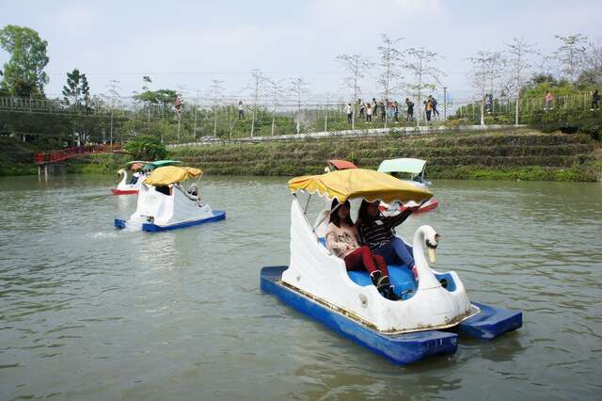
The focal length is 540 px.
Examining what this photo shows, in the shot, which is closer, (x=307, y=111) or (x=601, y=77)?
(x=601, y=77)

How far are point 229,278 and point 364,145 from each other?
3389cm

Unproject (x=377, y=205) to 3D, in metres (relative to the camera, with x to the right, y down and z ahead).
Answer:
(1.09, 0.07, 7.75)

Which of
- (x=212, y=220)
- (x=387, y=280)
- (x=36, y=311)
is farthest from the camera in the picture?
(x=212, y=220)

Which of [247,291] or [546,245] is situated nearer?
[247,291]

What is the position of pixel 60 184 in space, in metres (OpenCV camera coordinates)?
(-17.03, -1.17, 38.53)

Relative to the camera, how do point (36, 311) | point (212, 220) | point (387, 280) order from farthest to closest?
point (212, 220), point (36, 311), point (387, 280)

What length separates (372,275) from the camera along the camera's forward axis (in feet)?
22.0

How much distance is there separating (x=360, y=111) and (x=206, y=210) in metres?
35.3

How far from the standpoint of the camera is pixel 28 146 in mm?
58000

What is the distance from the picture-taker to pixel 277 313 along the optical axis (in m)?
7.90

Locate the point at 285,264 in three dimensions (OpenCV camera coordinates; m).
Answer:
(-0.33, 1.34, 11.46)

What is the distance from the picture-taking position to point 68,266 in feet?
37.3

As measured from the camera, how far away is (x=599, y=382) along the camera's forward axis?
5.55m

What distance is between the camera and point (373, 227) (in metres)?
7.75

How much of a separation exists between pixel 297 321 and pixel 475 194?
785 inches

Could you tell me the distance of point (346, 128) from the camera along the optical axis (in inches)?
2066

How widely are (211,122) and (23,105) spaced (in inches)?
797

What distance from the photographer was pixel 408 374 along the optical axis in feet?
18.9

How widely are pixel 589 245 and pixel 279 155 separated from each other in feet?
114

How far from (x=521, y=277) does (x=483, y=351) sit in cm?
405

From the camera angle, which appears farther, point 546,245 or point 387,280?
point 546,245

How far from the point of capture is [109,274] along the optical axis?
10.6 meters
